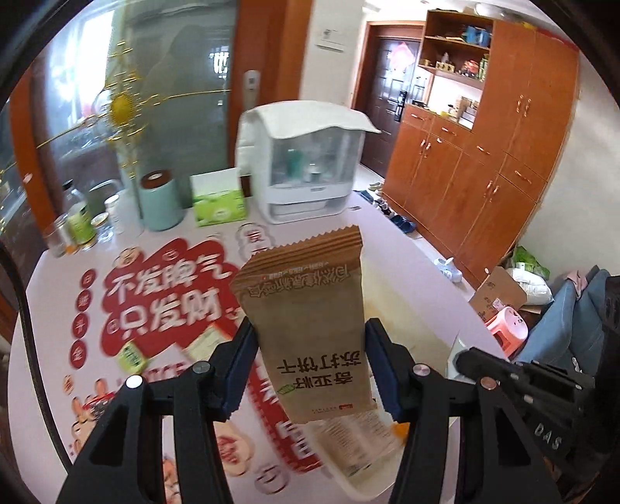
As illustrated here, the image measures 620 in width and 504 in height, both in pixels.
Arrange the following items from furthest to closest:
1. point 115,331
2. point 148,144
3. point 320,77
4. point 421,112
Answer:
1. point 421,112
2. point 320,77
3. point 148,144
4. point 115,331

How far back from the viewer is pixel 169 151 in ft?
1.679

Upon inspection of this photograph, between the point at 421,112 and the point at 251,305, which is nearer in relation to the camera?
the point at 251,305

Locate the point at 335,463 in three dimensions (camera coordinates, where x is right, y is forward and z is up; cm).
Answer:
(3.3, 21.2, -24.5)

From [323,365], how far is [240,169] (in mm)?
586

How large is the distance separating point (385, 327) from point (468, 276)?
65.04 inches

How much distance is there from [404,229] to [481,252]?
2.388ft

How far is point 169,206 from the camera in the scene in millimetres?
511

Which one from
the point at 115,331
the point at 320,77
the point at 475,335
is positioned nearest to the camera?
the point at 115,331

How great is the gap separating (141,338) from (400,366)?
42.4 centimetres

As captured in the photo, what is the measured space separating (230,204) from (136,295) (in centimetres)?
31.1

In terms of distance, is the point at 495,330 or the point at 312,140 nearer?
the point at 312,140

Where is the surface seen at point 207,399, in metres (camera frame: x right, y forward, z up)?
(-0.033, 0.064, -0.045)

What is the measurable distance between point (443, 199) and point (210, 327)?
1912 millimetres

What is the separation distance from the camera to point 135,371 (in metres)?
0.270

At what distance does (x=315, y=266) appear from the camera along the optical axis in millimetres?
96

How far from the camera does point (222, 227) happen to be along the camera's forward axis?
0.569 metres

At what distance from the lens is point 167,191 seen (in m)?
0.483

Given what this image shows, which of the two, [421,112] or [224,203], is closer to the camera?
[224,203]

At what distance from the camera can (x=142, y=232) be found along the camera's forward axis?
51.8 cm

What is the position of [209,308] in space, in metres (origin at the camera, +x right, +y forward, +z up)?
(-0.179, 0.402, -0.084)

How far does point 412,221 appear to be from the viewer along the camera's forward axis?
2039 mm

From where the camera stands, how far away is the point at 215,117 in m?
0.511
